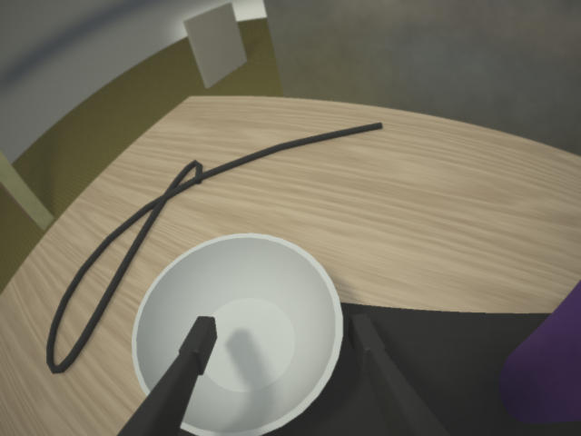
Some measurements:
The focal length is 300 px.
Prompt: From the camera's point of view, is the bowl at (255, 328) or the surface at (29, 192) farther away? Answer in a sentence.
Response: The more distant is the surface at (29, 192).

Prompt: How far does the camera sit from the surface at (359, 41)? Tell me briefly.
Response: About 48.5 cm from the camera.

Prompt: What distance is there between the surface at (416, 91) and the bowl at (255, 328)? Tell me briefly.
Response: Estimated: 54.0 cm.

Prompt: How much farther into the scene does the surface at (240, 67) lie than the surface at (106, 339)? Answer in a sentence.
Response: Depth difference is 225.6 cm.

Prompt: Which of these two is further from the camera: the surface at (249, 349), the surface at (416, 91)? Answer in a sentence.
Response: The more distant is the surface at (416, 91).

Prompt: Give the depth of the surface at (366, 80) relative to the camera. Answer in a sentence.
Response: It's roughly 54.3 cm from the lens.

